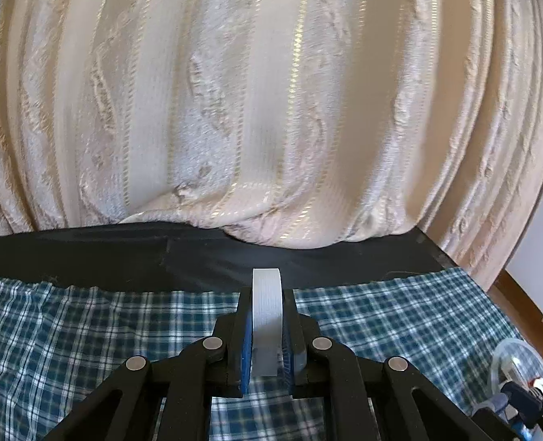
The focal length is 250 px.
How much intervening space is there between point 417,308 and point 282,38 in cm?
44.2

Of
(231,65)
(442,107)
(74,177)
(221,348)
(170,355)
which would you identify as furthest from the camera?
(442,107)

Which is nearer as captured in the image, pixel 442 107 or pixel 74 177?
pixel 74 177

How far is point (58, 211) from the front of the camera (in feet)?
1.001

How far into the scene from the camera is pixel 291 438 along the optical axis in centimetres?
15.6

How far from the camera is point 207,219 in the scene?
1.167 ft

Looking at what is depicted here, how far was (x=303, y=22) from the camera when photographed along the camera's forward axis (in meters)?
0.277

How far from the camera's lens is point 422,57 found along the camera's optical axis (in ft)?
1.199

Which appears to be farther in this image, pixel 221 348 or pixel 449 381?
pixel 449 381

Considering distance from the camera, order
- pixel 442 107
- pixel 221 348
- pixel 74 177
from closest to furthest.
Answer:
pixel 221 348 < pixel 74 177 < pixel 442 107

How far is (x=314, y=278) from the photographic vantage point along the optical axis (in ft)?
1.148

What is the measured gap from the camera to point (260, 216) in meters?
0.388

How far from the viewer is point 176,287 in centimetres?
28.5

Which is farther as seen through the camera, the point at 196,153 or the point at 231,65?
the point at 196,153

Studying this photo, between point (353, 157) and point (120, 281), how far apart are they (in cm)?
37.4

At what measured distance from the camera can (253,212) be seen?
0.369 meters

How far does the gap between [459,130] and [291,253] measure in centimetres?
43.3

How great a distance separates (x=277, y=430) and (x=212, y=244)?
274 mm

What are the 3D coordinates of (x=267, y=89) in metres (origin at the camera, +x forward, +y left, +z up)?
(0.310, 0.004, 0.180)

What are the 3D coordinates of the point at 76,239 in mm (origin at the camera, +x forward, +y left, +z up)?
(304, 305, -26)

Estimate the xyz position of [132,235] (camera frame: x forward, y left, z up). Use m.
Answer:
(0.340, 0.211, -0.022)

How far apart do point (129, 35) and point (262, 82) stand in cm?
19.5

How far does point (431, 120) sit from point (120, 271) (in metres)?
0.630
